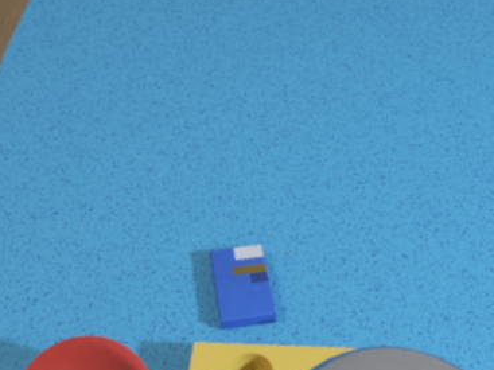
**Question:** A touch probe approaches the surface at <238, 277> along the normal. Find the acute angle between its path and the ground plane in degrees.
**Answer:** ~90 degrees.

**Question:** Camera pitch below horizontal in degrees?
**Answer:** ~40 degrees.

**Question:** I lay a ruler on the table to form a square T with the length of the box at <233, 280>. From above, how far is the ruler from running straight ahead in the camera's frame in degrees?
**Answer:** ~82 degrees.

